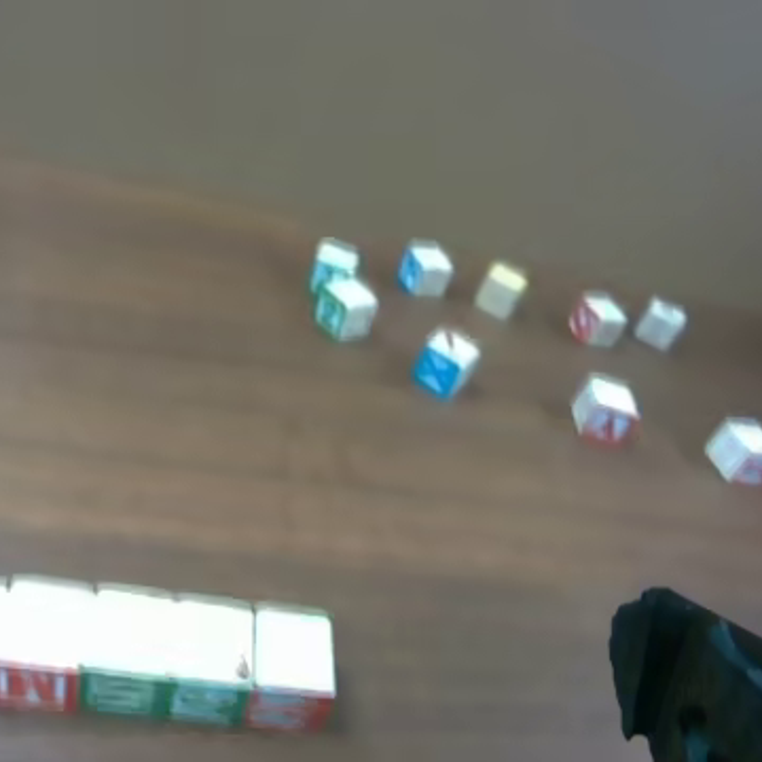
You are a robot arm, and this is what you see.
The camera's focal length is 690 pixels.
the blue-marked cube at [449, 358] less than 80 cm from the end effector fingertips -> Yes
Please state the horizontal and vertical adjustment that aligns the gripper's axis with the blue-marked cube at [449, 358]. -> 9.6 cm right and 11.1 cm down
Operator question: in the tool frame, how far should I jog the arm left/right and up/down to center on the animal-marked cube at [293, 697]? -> 0.2 cm left and 13.7 cm down
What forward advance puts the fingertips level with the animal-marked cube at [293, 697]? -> Approx. 10.0 cm
